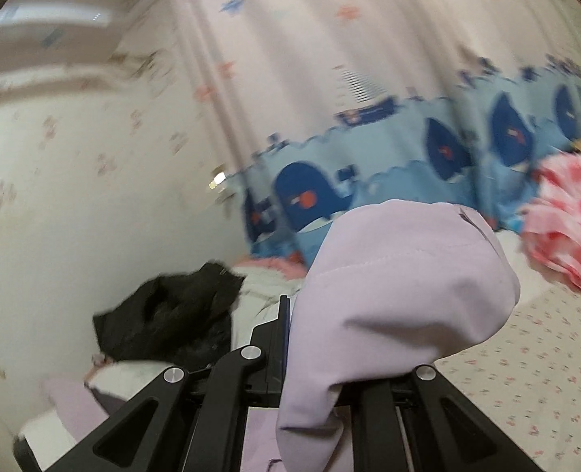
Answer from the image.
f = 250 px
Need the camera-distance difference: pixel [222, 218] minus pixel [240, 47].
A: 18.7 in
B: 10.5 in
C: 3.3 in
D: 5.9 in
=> A
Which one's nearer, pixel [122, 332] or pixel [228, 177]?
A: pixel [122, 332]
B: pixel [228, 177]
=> A
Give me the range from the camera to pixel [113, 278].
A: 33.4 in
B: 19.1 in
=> A
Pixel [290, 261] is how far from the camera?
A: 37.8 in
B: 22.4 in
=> A
